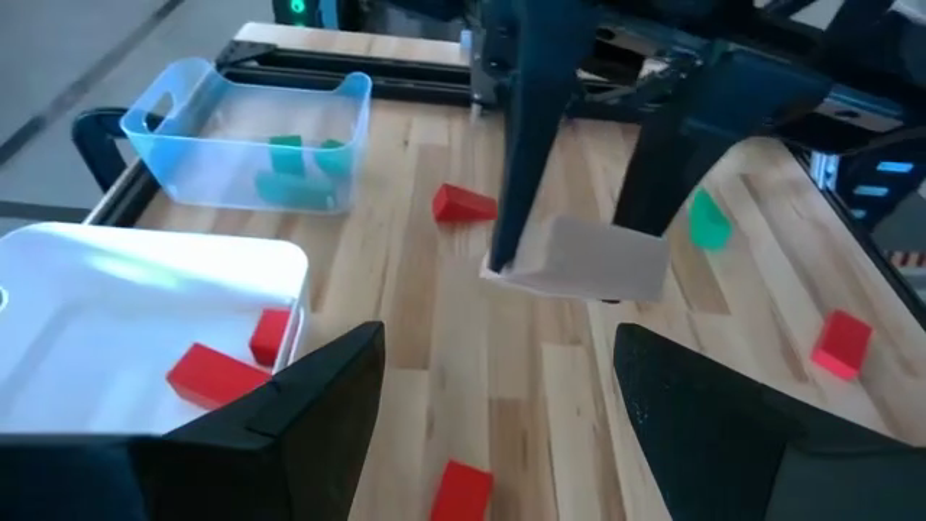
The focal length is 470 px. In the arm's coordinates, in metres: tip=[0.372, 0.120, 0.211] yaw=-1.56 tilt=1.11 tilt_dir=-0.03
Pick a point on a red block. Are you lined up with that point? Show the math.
Red block: at (841, 348)
Spot straight below the gripper: below the picture
Offset right in the picture ≈ 0.318 m
Offset up in the picture ≈ 0.153 m
Picture right, in the arm's axes = (cos(yaw), sin(yaw)) = (cos(-1.56), sin(-1.56)) = (0.011, -1.000)
Picture up, in the arm's axes = (-sin(yaw), cos(yaw)) = (1.000, 0.011)
Move = offset right · picture right + offset up · picture up = 0.318 · (0.011, -1.000) + 0.153 · (1.000, 0.011) = (0.156, -0.316) m
Target = tip + move = (0.372, 0.120) + (0.156, -0.316) = (0.528, -0.196) m
Length of the move = √(0.156² + (-0.316)²) = 0.352 m
Lined up (within 0.02 m)? 0.352 ≥ 0.02, so no
